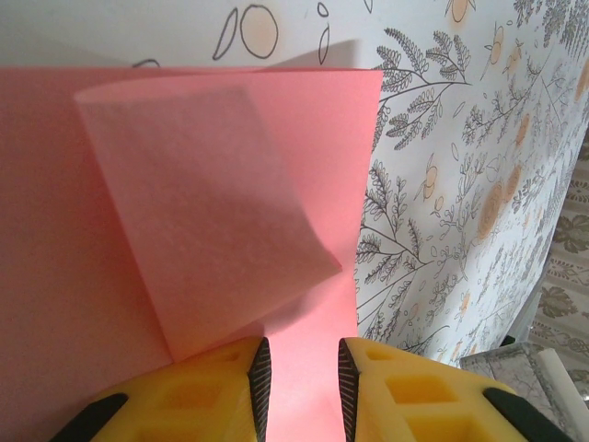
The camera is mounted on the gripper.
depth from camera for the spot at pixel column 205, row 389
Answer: approx. 2.7 inches
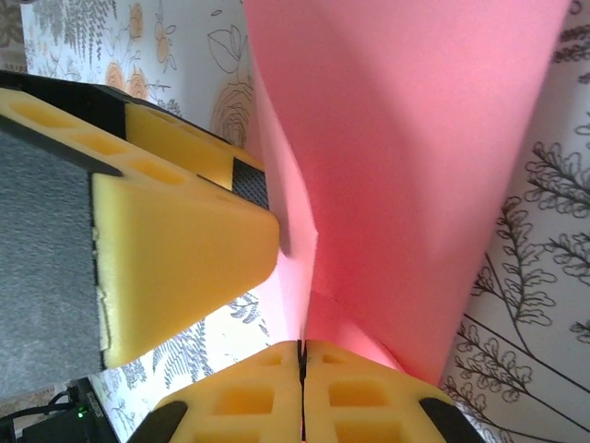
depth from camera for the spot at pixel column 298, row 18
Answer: approx. 4.3 inches
